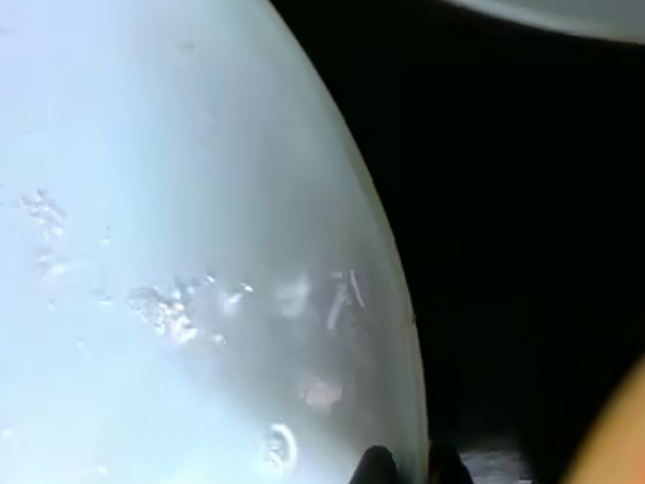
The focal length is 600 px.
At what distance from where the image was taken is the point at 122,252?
115 millimetres

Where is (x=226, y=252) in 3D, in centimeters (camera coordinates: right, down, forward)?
(-1.7, 0.2, 10.9)

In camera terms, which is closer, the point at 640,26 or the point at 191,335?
the point at 640,26

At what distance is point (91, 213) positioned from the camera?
4.58 inches

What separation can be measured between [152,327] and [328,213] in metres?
0.041

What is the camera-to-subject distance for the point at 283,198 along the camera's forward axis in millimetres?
105

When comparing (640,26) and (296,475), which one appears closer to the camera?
(640,26)

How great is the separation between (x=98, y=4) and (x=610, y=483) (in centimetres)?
12.0

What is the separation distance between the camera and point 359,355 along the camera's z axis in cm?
10.4

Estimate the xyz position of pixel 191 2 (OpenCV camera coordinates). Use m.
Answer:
(-0.021, -0.040, 0.105)

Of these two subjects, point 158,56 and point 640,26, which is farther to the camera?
point 158,56

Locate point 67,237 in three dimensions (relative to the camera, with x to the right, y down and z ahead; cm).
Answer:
(-4.7, -0.1, 11.8)

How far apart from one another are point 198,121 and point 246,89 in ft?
0.034

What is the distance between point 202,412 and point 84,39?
0.070 metres

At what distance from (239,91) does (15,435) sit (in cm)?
8.3

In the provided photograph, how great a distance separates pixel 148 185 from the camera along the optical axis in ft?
0.368

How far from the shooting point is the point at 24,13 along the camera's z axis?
0.373 feet

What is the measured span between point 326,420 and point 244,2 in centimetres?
7.2

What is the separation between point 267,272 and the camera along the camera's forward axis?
0.107m

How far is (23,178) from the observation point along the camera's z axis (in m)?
0.119

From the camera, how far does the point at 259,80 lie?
0.340 ft
